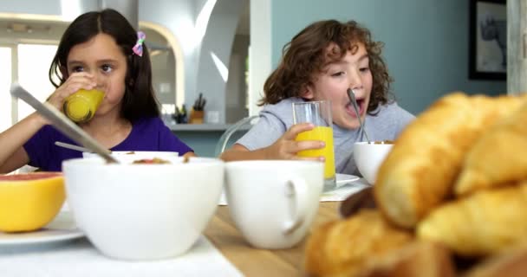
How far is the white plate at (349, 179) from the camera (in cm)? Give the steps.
Edges: (335, 179), (359, 179)
Real span: about 5.0 cm
Span in pixels = 359 - 335 = 24 px
Focal length: about 490 px
Distance from the camera = focal length * real span / span in pixels = 490 * 5.0 / 24 = 102.1 cm
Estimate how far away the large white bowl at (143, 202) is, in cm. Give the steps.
Edges: (65, 188), (222, 190)
Real span: about 13.4 cm
Span in pixels = sqrt((222 - 65)^2 + (190 - 188)^2) = 157 px
Distance from the camera = focal length * real span / span in pixels = 490 * 13.4 / 157 = 41.8 cm
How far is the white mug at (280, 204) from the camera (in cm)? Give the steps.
Edges: (224, 184), (324, 184)
Real span: about 9.4 cm
Span in pixels = 324 - 224 = 100 px
Distance from the camera = focal length * real span / span in pixels = 490 * 9.4 / 100 = 46.1 cm
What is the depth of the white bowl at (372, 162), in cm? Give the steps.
Edges: (373, 141), (373, 184)
Real span: about 8.4 cm
Span in pixels = 184 - 141 = 43 px
Distance from the camera = focal length * real span / span in pixels = 490 * 8.4 / 43 = 95.7 cm
